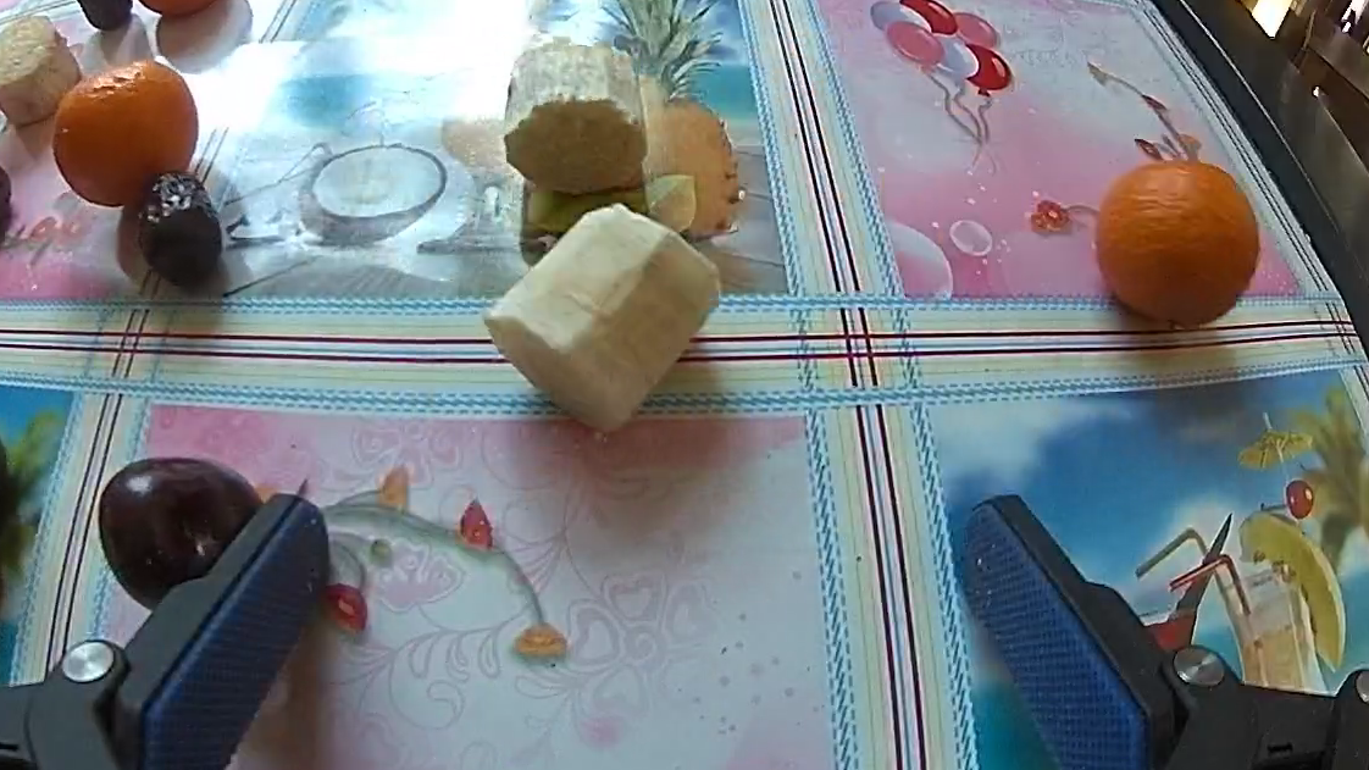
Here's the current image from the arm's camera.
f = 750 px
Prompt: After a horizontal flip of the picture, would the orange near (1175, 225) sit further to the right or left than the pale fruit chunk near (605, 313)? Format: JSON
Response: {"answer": "left"}

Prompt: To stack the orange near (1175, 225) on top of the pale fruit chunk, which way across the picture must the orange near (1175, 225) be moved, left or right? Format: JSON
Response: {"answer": "left"}

